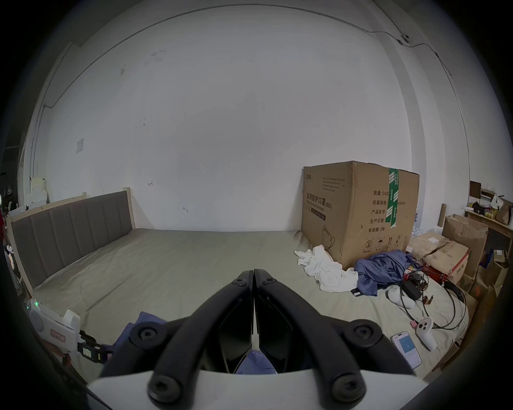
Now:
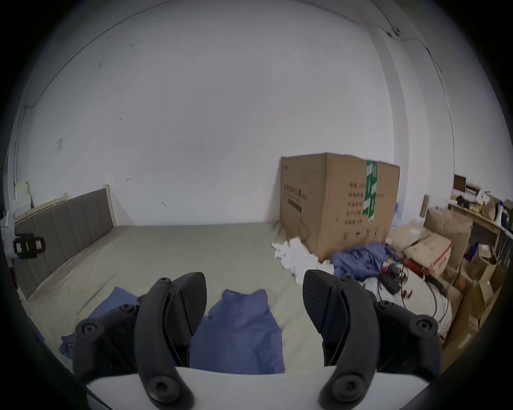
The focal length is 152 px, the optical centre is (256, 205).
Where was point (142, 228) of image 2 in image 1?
[162, 232]
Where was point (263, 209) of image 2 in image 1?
[284, 219]
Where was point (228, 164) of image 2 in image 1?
[252, 172]
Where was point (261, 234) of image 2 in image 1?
[284, 243]
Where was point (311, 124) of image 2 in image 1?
[332, 134]
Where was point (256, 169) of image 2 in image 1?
[279, 178]
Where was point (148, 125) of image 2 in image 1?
[171, 131]
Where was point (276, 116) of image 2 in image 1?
[298, 126]
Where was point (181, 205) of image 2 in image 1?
[203, 211]
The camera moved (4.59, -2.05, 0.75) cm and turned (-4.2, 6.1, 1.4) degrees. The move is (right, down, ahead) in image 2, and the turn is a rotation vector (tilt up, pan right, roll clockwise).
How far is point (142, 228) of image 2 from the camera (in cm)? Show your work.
Same point in image 1: (162, 232)
Lens distortion: too large to triangulate
Depth ≈ 98.9 cm
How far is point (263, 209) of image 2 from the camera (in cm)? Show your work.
Same point in image 1: (284, 219)
Lens distortion: small
With the camera's turn undone = (284, 219) rotated by (4.2, -6.1, -1.4) degrees = (268, 207)
Parallax in x = 268 − 263 = 5 px, too small to triangulate
Depth ≈ 118.3 cm
